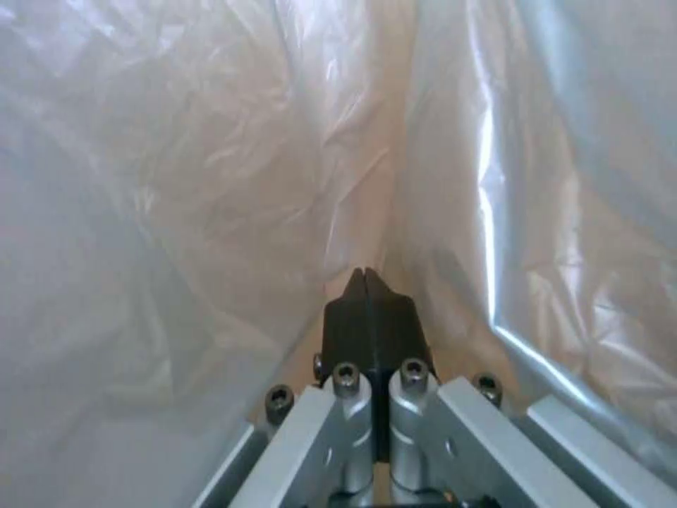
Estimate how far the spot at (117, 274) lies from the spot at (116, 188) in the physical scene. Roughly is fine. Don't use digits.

thirty-five millimetres

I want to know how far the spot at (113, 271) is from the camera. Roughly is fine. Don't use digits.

one hundred eighty millimetres

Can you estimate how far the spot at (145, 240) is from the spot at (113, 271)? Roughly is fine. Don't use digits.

twenty-one millimetres

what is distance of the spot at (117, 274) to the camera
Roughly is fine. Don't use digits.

one hundred eighty millimetres

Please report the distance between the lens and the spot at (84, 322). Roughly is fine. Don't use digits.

one hundred seventy-one millimetres

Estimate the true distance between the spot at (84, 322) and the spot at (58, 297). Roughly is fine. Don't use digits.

sixteen millimetres

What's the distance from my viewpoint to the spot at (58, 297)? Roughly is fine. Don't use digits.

one hundred seventy millimetres

